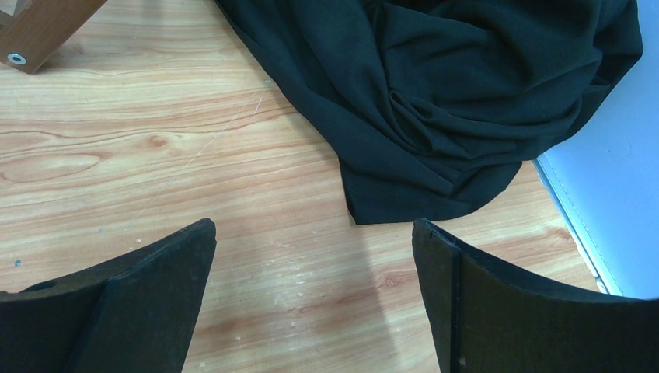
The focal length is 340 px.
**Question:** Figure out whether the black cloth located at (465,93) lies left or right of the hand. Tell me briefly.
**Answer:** Right, no doubt.

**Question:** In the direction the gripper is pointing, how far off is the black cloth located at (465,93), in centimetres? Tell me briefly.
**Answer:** 9.4 cm or so.

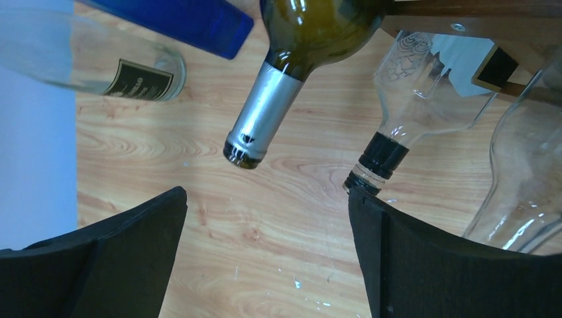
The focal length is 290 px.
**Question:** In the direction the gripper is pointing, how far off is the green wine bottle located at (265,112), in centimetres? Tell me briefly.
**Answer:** 5.5 cm or so.

